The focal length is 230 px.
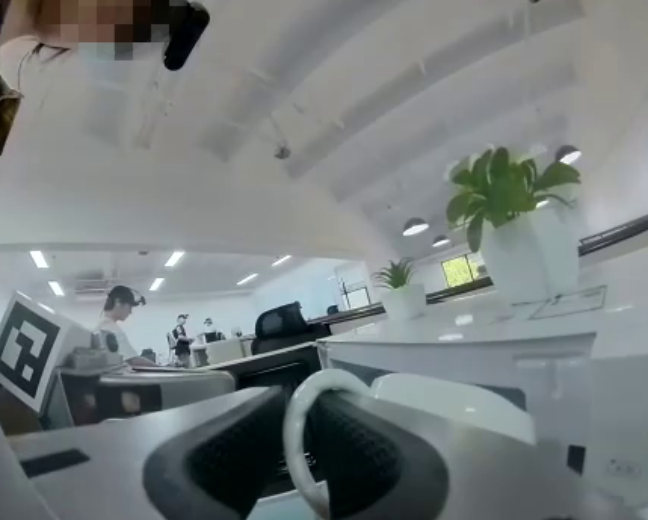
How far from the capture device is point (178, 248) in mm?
2499

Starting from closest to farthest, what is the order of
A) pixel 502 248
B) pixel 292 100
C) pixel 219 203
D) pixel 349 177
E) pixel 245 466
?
pixel 245 466, pixel 502 248, pixel 292 100, pixel 219 203, pixel 349 177

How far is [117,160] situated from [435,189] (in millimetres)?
5574

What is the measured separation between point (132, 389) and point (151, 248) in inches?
114.79

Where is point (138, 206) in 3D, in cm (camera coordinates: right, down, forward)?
(-211.3, -65.9, 212.0)

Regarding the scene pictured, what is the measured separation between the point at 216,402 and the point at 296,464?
0.164 feet

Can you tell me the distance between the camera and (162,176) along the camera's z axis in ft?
7.79

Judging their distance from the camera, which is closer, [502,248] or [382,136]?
[502,248]

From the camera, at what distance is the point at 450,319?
21.2cm

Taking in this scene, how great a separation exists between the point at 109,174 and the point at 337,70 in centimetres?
287.6

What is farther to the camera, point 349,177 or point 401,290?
point 349,177

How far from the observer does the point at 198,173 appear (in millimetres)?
2743

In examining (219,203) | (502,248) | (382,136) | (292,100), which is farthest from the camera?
(382,136)

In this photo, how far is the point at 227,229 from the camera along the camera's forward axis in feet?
9.98

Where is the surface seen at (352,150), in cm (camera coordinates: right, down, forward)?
(49.7, -185.2, 368.4)

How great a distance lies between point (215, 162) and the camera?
293.3 cm

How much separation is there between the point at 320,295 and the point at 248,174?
323.2 centimetres

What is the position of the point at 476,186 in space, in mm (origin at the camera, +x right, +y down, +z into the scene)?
(127, -62, 170)

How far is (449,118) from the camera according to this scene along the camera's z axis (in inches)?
126.10

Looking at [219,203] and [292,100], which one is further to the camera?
[219,203]

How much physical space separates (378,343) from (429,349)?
0.07 meters

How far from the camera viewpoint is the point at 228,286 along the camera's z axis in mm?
4871

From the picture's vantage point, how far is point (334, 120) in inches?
119.33
